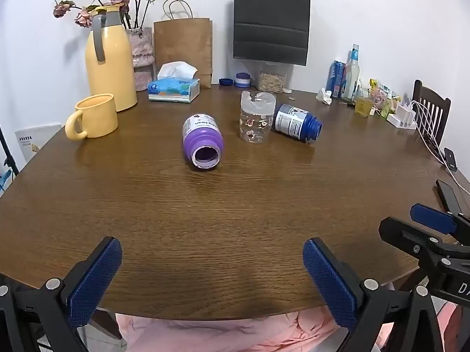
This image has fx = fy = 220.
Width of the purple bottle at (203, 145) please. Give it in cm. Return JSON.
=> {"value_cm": 6.2}
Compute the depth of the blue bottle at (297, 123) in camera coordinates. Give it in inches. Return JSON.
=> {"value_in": 15.7}
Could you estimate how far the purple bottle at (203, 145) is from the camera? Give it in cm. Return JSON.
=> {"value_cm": 30.3}
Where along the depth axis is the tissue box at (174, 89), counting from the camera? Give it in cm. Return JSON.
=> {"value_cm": 56.7}
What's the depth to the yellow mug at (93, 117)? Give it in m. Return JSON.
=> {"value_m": 0.398}
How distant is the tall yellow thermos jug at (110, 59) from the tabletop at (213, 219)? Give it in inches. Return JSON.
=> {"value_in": 18.8}
